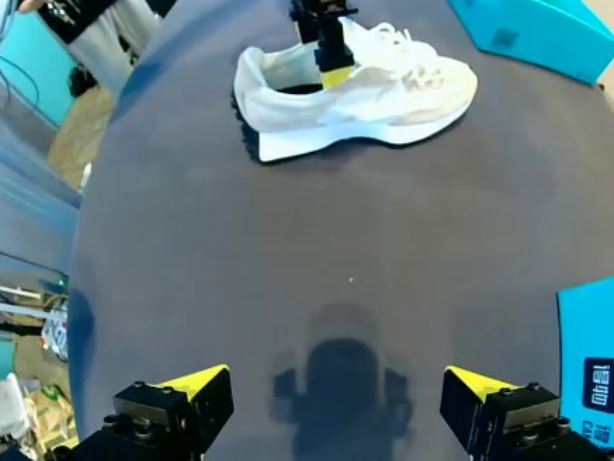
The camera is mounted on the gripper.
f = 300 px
> Find the depth of pixel (148, 422). A rough figure will do.
The camera is 6 cm from pixel (148, 422).
> Find the depth of pixel (433, 260). A rough figure will do.
The camera is 28 cm from pixel (433, 260).
> Find the depth of pixel (478, 458). A rough figure will do.
The camera is 6 cm from pixel (478, 458).
> Find the depth of pixel (486, 197). A rough figure will do.
The camera is 29 cm from pixel (486, 197).
> Find the depth of pixel (368, 340). A rough figure will do.
The camera is 26 cm from pixel (368, 340).
> Find the depth of pixel (469, 127). A rough figure will do.
The camera is 32 cm from pixel (469, 127).
> Any idea how far pixel (478, 458) is from pixel (469, 127)? A rough figure will do.
I'd say 37 cm.
> If I'm looking through this camera, how far away is pixel (129, 248)? A rough figure will do.
Pixel (129, 248) sits about 33 cm away.
